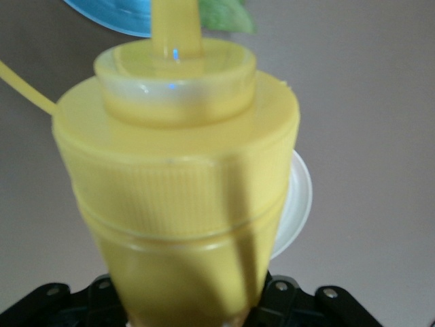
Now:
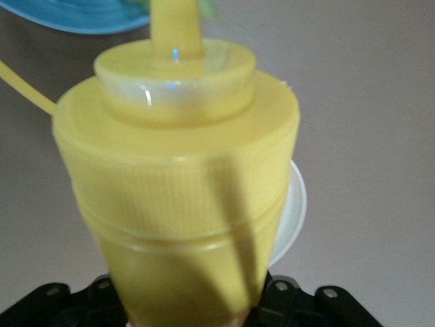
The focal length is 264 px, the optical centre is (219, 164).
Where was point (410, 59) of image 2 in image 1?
[406, 77]
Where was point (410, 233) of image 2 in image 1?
[399, 235]
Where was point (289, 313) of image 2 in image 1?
on the gripper
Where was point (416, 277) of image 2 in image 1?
[402, 278]
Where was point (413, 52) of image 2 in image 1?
[409, 72]
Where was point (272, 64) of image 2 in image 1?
[288, 73]
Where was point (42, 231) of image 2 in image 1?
[69, 210]
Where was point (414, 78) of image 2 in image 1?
[409, 94]
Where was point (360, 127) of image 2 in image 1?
[360, 134]
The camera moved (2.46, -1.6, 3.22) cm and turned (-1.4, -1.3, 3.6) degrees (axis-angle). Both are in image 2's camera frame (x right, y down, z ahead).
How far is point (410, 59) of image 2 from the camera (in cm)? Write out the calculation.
In image 1: (406, 77)
Lens distortion: small
Without the rotation = (406, 77) rotated by (1.4, 1.3, -3.6) degrees = (411, 56)
Disparity in y = 56 - 59 = -3 px, too small to triangulate
Estimated depth ≈ 27.8 cm
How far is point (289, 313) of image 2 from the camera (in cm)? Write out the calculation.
In image 1: it moves with the camera, so can't triangulate
Estimated depth ≈ 9.5 cm
